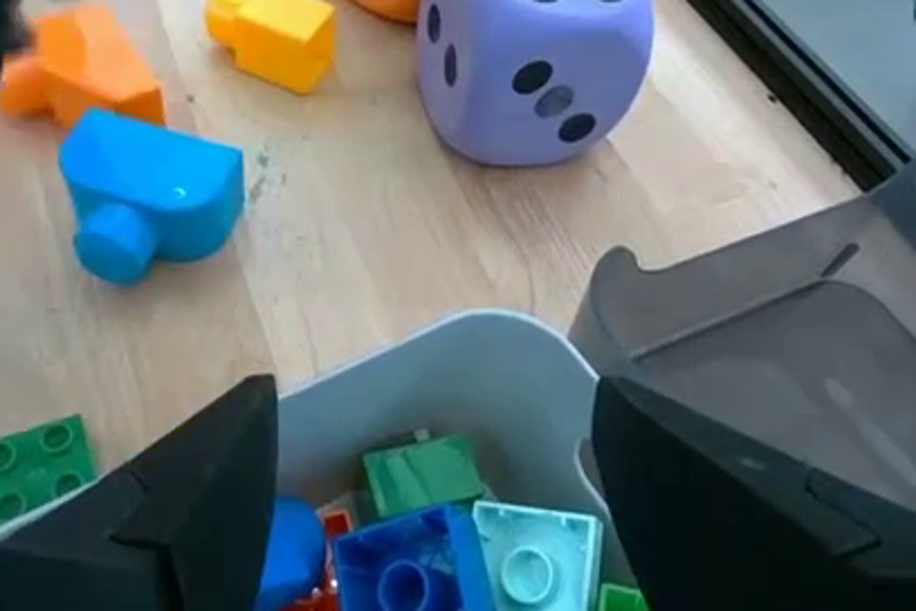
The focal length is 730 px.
In gripper coordinates, how is the orange block at 86,73 offset from the fingertips, in metres? A rough figure will do. Count right and up and forward as positive. -> -0.12, 0.03, 0.20
Do we move right or left to line up with the blue block at 156,180? -> left
how much do we translate the arm in the plane normal to the approach direction to target the yellow block at 270,23
Measure in metres. A rough figure will do. Count right and up as positive. -> -0.06, 0.05
Can you tell how far the yellow block at 270,23 is from the camera, in metres? A rough figure will do. -> 0.32
How far away along the pointing direction is the blue block at 156,180 from the gripper fingertips, in metres? A rough figure will do. -> 0.16
